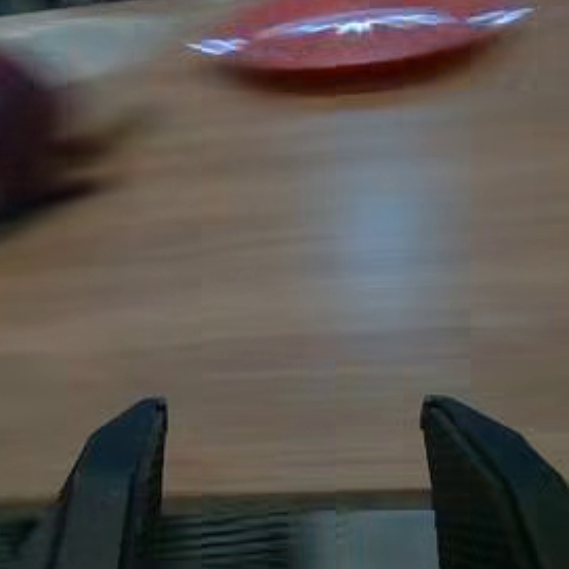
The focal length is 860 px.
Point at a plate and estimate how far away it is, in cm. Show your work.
Position in the image: (362, 26)
Opposite edges: (191, 45), (527, 8)
Size in the image = sqrt((527 - 191)^2 + (45 - 8)^2) = 338 px
Physical size ≈ 22.4 cm
Depth = focal length * physical size / size in the image = 860 * 22.4 / 338 = 57.0 cm
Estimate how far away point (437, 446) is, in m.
0.099
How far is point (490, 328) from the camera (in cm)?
27.6
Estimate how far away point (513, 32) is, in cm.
51.6
